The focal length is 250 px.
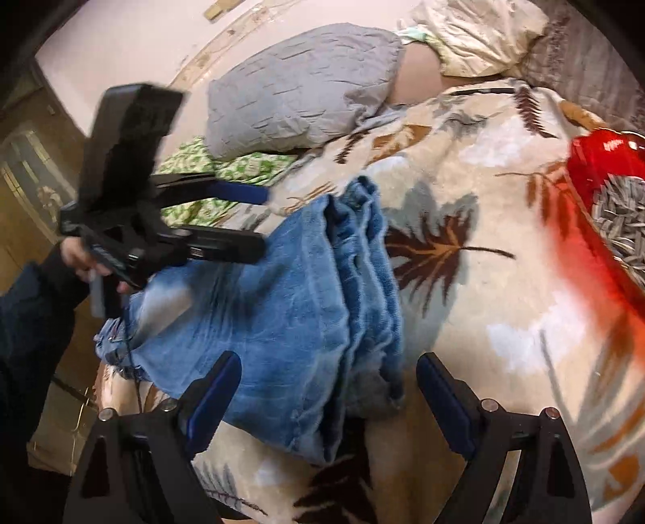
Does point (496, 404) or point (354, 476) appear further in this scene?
point (354, 476)

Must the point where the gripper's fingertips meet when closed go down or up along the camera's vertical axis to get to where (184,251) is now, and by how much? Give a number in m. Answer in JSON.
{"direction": "up", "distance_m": 0.053}

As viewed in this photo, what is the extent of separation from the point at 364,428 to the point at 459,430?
0.057m

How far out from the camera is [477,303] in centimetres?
11.7

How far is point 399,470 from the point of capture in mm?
86

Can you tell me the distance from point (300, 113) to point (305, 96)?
0.045 meters

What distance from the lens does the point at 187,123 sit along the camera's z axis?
82.6cm

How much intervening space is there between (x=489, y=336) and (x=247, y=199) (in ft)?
0.703

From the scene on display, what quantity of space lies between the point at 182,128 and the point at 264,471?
1278mm

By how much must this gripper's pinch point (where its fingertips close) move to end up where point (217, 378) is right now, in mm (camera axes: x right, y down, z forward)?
(-44, 1, -44)

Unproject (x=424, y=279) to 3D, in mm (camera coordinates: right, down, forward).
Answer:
(61, -3, 147)

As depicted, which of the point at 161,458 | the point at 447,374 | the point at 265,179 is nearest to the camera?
the point at 161,458

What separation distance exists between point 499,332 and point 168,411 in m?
0.146

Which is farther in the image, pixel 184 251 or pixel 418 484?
pixel 184 251

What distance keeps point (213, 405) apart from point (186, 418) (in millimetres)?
16

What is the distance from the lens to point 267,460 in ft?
0.401

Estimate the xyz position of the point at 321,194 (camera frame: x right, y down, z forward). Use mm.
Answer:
(-6, -123, 323)

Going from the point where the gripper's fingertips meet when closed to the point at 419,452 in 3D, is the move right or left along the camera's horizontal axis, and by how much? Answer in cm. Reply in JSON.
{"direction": "right", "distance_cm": 4.1}

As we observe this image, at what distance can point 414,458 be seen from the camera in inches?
3.40

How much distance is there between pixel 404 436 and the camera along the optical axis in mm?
96

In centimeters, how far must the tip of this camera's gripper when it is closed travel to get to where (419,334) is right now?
5.1

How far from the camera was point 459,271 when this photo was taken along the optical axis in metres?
0.136

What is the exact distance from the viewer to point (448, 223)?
165 millimetres

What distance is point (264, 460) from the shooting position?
0.123 metres

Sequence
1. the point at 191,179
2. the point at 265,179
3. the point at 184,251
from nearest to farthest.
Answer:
the point at 184,251, the point at 191,179, the point at 265,179

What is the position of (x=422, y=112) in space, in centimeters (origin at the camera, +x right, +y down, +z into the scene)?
(18.2, -32.6, 36.2)

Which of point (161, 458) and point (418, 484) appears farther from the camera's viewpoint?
point (418, 484)
